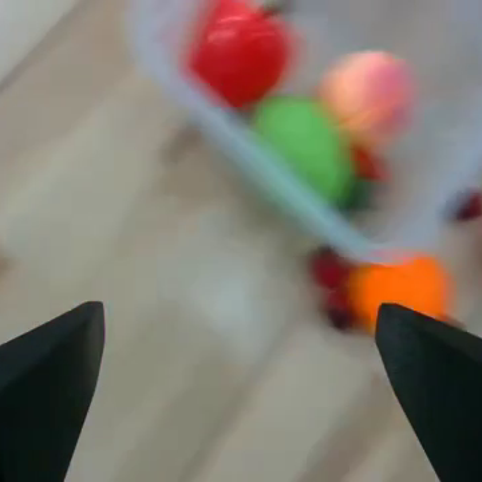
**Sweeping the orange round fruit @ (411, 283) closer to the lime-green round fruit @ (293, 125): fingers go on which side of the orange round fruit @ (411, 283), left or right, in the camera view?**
right

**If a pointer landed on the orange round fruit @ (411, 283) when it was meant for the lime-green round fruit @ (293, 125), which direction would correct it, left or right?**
left

